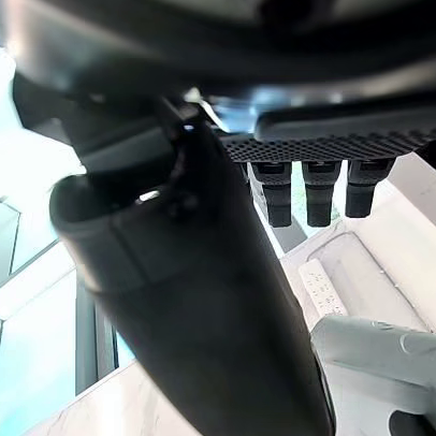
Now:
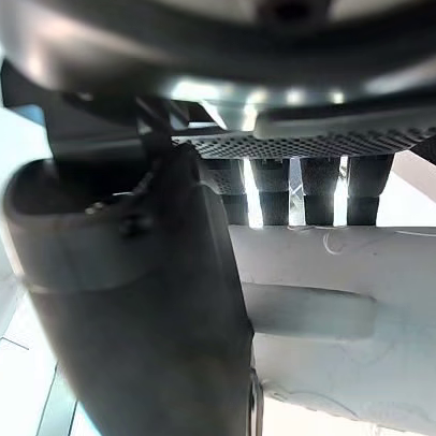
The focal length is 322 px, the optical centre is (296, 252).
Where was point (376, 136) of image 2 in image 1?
on the gripper
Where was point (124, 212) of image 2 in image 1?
on the gripper
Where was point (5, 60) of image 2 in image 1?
on the gripper
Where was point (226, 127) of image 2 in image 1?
on the gripper
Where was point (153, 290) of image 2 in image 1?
on the gripper
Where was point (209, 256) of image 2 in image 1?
on the gripper
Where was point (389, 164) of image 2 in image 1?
on the gripper
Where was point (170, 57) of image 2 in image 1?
on the gripper
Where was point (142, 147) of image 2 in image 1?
on the gripper
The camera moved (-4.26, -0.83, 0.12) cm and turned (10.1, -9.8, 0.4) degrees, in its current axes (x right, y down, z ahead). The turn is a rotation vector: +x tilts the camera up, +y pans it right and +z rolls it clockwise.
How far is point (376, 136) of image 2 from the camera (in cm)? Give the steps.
In image 1: it moves with the camera, so can't triangulate
Estimated depth ≈ 6.6 cm
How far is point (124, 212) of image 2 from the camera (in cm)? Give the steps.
In image 1: it moves with the camera, so can't triangulate
Estimated depth ≈ 4.2 cm
